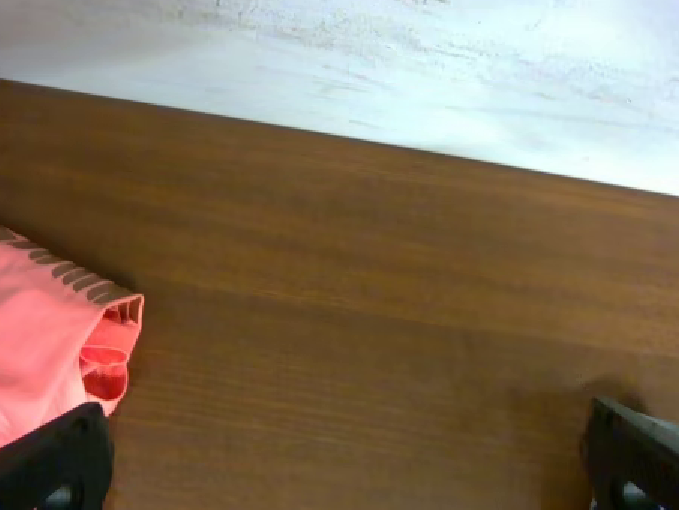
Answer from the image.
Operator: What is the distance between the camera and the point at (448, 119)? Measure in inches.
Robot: 14.7
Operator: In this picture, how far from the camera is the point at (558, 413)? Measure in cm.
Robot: 38.3
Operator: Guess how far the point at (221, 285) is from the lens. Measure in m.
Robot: 0.384
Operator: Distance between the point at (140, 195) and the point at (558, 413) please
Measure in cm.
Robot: 37.8
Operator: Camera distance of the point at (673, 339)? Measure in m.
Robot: 0.406
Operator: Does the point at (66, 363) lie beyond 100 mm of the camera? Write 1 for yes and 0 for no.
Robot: 1
